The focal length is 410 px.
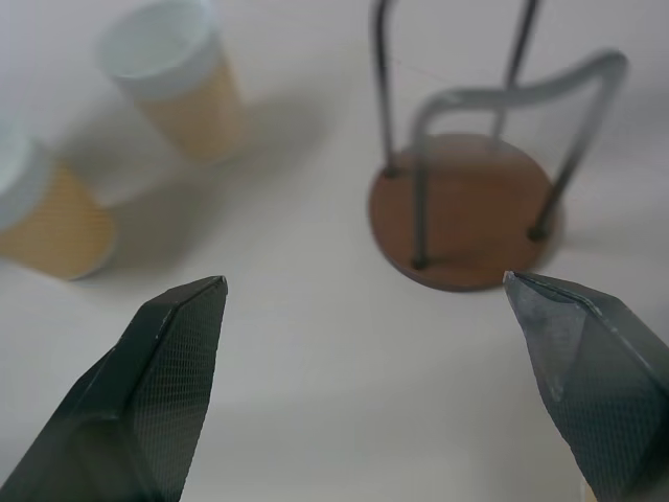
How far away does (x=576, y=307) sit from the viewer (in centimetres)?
7.3

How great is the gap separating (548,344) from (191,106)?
9.35 inches

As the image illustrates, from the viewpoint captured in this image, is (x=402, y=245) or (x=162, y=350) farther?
(x=402, y=245)

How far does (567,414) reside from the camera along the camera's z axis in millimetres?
76

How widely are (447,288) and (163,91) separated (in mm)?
198

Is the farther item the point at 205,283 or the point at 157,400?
the point at 205,283

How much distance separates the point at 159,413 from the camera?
0.063 m

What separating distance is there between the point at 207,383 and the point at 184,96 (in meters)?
0.209

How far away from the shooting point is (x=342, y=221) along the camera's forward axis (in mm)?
261

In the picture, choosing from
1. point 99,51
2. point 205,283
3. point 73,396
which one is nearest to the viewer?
point 73,396

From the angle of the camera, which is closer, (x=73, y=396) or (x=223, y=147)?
(x=73, y=396)

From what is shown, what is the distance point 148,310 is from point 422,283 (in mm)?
180

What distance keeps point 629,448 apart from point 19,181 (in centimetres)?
25.9

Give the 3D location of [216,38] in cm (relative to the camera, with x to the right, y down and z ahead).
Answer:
(-6.6, -12.6, 24.2)

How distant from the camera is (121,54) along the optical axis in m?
0.238

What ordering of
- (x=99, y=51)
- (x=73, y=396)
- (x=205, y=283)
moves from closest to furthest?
(x=73, y=396)
(x=205, y=283)
(x=99, y=51)

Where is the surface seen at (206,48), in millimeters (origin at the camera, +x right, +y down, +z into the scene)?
(-71, -117, 236)

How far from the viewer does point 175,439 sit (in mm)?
68

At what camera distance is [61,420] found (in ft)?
0.187

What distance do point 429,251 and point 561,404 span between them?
16.2 cm

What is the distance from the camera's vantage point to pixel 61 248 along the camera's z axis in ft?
0.796

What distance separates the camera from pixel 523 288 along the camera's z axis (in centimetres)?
9.3

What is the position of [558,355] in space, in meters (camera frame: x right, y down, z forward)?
(0.044, 0.020, 0.079)
